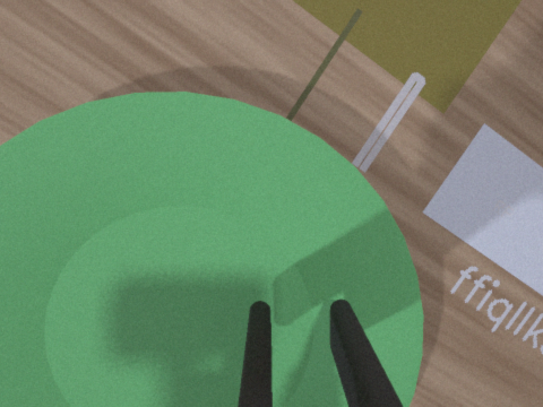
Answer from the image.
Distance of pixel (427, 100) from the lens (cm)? 15.1 cm
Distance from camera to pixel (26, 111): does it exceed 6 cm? Yep
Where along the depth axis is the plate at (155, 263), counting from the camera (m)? 0.144 m
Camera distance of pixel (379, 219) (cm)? 13.8 cm
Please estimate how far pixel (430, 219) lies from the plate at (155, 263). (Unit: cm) 11.1 cm
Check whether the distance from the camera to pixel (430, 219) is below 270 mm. Yep
